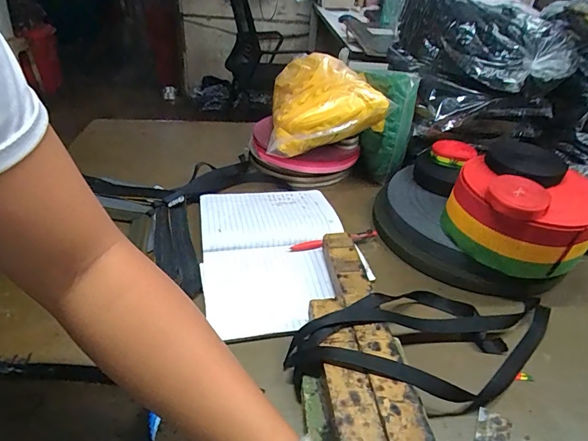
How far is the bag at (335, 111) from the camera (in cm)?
68.9
